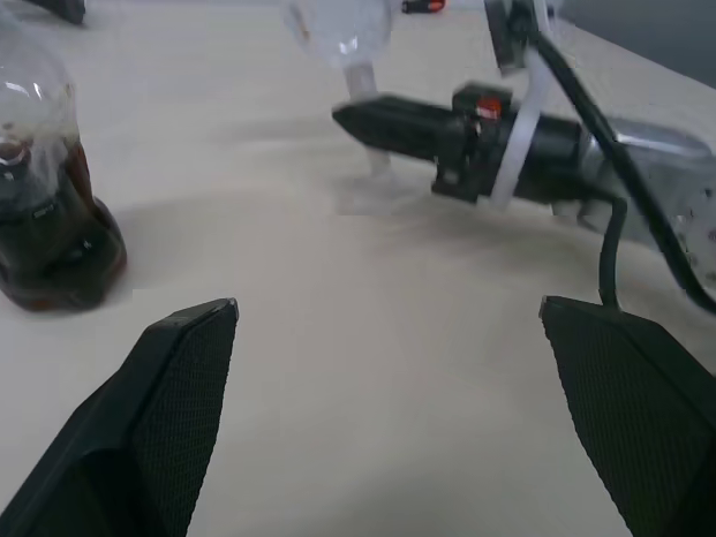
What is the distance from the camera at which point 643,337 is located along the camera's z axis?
2.92 inches

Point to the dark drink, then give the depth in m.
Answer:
(49, 241), 0.199 m

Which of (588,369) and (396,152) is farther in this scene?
(396,152)

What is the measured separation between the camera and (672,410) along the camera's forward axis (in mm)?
64

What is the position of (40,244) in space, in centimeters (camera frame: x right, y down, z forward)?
(-14.1, -1.1, 19.8)

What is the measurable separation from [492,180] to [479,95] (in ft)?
0.165

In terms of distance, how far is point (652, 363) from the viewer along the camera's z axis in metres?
0.068

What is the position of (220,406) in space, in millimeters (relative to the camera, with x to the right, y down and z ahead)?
(-28, 28, 93)

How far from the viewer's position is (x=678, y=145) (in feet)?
0.759

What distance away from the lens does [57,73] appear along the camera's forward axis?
0.579 feet

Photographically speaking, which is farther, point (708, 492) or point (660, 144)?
point (660, 144)

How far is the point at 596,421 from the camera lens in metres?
0.081

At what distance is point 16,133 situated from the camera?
0.164 meters

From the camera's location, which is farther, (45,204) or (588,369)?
(45,204)

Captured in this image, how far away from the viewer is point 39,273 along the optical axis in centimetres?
20.8

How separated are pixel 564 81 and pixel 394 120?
9.2cm

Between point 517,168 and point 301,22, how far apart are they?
146 mm
